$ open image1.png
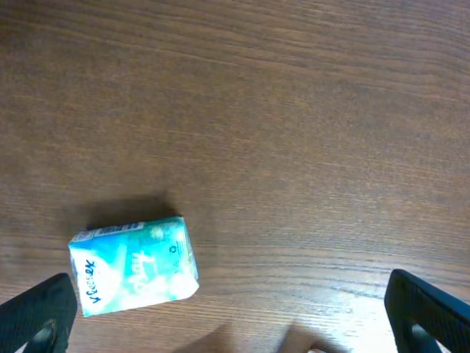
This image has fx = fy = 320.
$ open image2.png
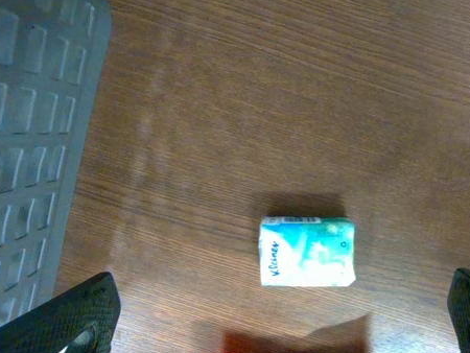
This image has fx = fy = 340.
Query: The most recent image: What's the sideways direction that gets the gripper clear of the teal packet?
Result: left
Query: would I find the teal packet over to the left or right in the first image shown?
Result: left
